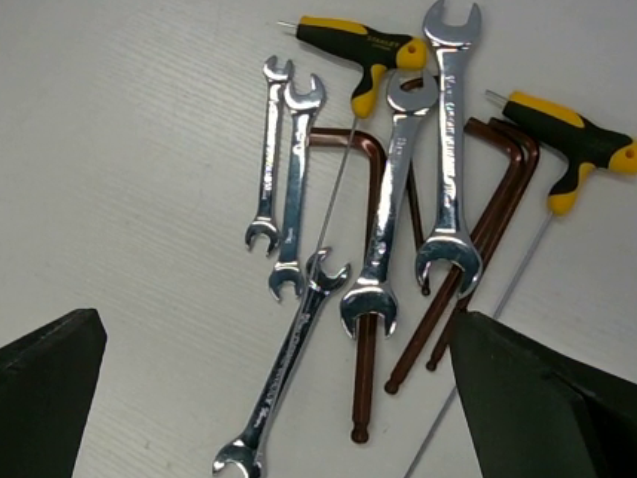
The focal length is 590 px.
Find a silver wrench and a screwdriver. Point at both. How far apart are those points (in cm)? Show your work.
Silver wrench: at (242, 452), depth ≈ 33.2 cm
Screwdriver: at (593, 147), depth ≈ 30.9 cm
Offset across the image ≈ 25.3 cm
Depth offset = 33.2 − 30.9 = 2.3 cm
Distance = √(offset across the image² + depth offset²) = √(25.3² + 2.3²) = 25.4 cm
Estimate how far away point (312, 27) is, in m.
0.34
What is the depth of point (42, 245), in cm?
36.8
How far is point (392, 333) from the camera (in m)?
0.33
